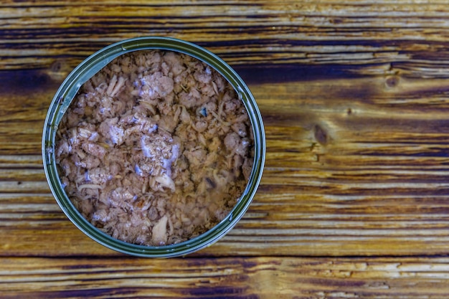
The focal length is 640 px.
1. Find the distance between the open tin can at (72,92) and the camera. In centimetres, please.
24.4
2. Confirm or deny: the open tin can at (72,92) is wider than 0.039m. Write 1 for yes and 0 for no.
1
